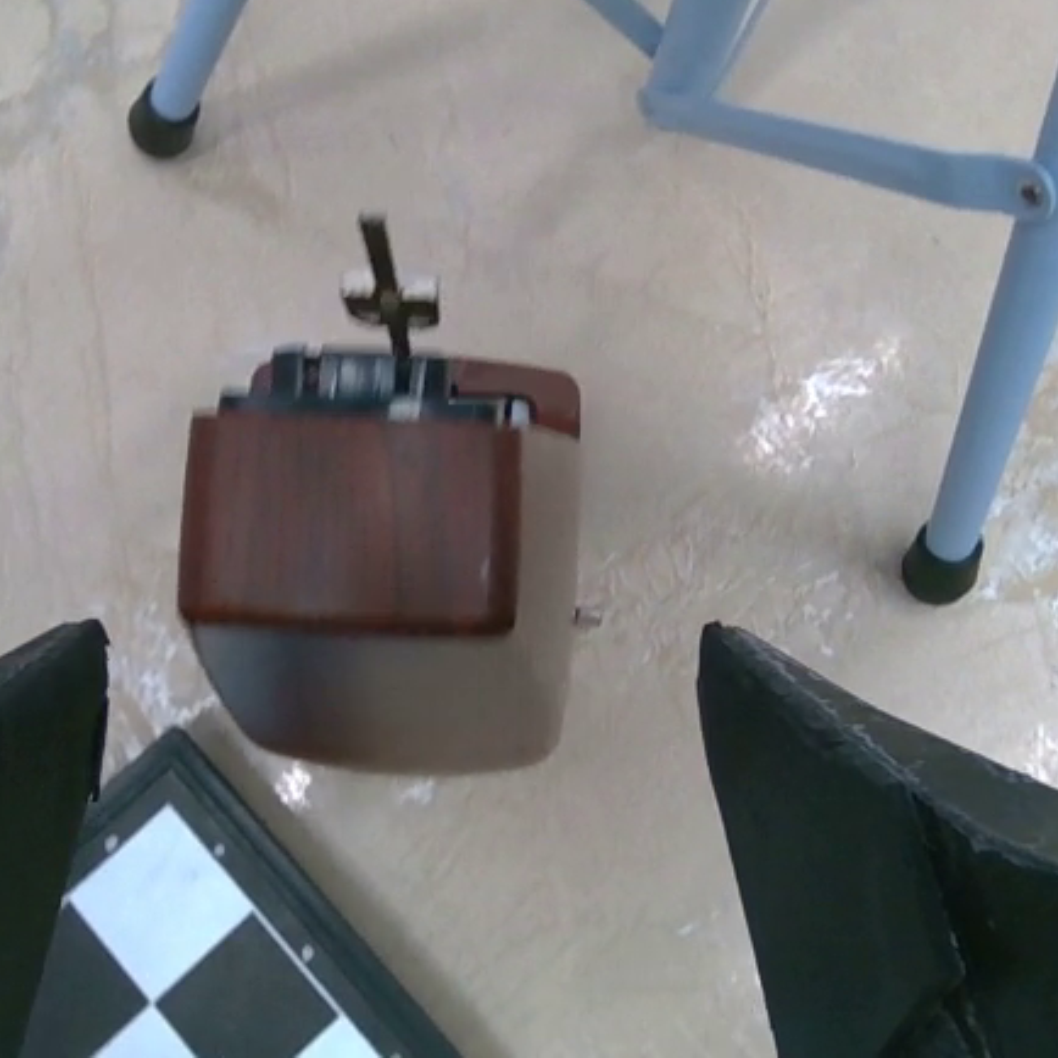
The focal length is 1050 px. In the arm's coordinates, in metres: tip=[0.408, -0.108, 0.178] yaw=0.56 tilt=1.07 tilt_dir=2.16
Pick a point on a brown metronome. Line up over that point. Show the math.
Brown metronome: pixel (383, 466)
Where the gripper would land: (398, 654)
Error right in the picture ~ 0.001 m
Error up in the picture ~ 0.018 m
Picture right, in the arm's axes = (cos(yaw), sin(yaw)) = (cos(0.56), sin(0.56)) = (0.847, 0.531)
Picture up, in the arm's axes = (-sin(yaw), cos(yaw)) = (-0.531, 0.847)
Move = error right * picture right + error up * picture up = 0.001 * (0.847, 0.531) + 0.018 * (-0.531, 0.847) = (-0.009, 0.016) m
Target = tip + move = (0.408, -0.108) + (-0.009, 0.016) = (0.399, -0.092) m
Distance to move = sqrt((-0.009)**2 + 0.016**2) = 0.018 m
Lined up already (within 0.02 m)? 0.018 < 0.02, so yes
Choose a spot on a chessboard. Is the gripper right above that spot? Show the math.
Chessboard: pixel (205, 966)
Where the gripper would land: (398, 654)
Error right in the picture ~ -0.062 m
Error up in the picture ~ -0.073 m
Picture right, in the arm's axes = (cos(yaw), sin(yaw)) = (cos(0.56), sin(0.56)) = (0.847, 0.531)
Picture up, in the arm's axes = (-sin(yaw), cos(yaw)) = (-0.531, 0.847)
Move = error right * picture right + error up * picture up = -0.062 * (0.847, 0.531) + (-0.073) * (-0.531, 0.847) = (-0.014, -0.095) m
Target = tip + move = (0.408, -0.108) + (-0.014, -0.095) = (0.394, -0.203) m
Distance to move = sqrt((-0.014)**2 + (-0.095)**2) = 0.096 m
Lined up (within 0.02 m)? 0.096 >= 0.02, so no
